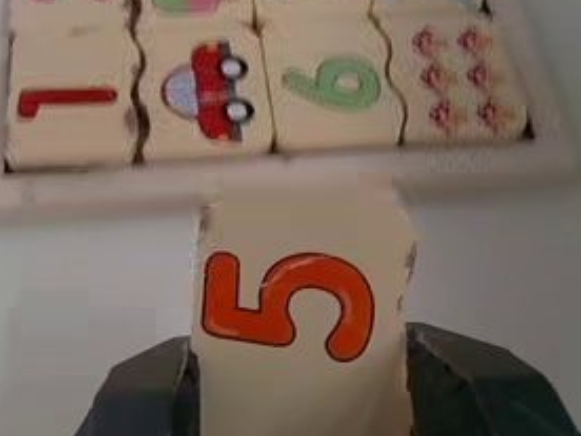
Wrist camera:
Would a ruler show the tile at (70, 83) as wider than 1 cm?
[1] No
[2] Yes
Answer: [2]
